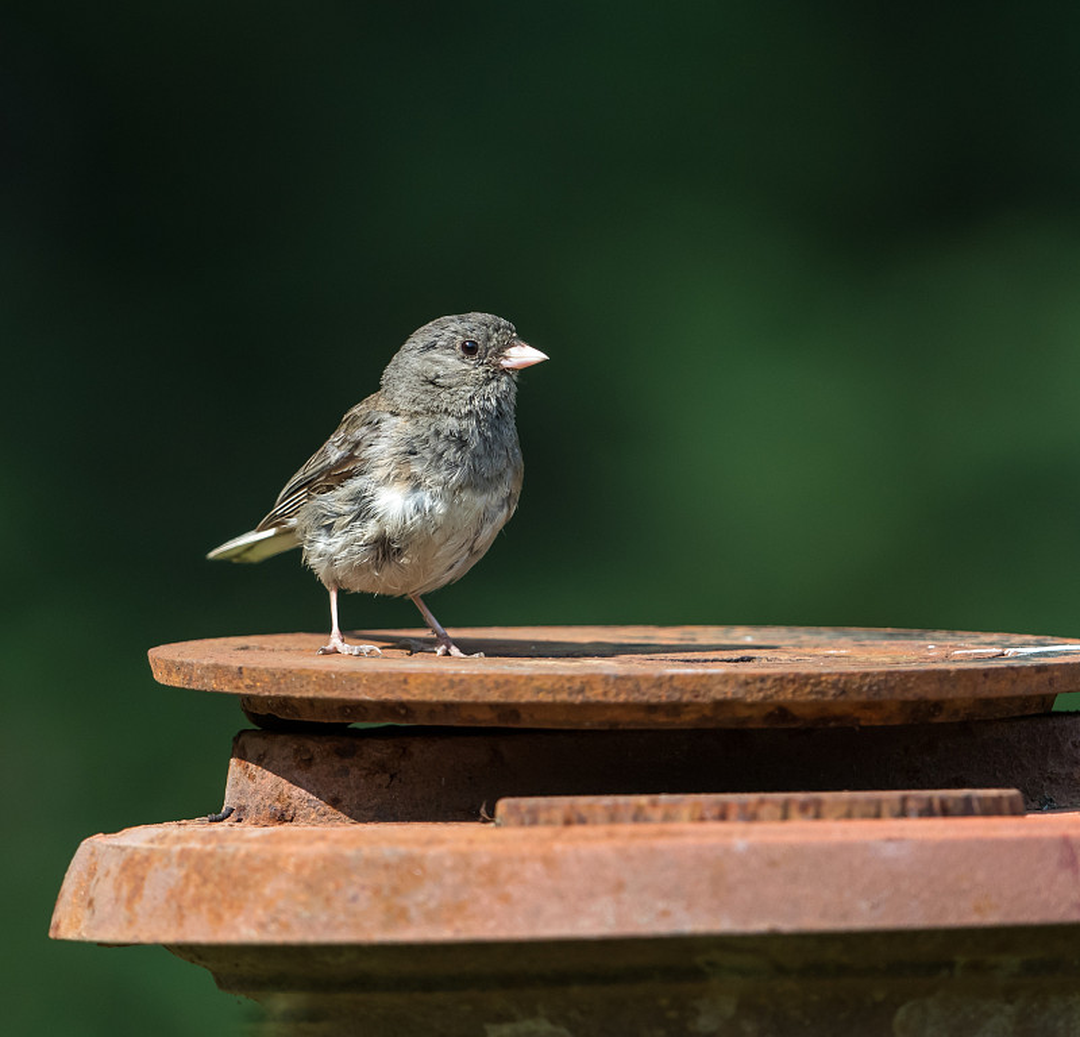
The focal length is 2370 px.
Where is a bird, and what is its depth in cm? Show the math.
Position in the image: (409, 475)
Edges: (320, 654), (515, 330)
Apparent span = √((515 - 320)² + (654 - 330)²) = 378 px
True span ≈ 10.6 cm
Distance = focal length × true span / apparent span = 2370 × 10.6 / 378 = 66.5 cm
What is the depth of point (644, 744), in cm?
46.4
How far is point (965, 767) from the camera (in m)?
0.470
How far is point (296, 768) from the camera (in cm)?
47.5
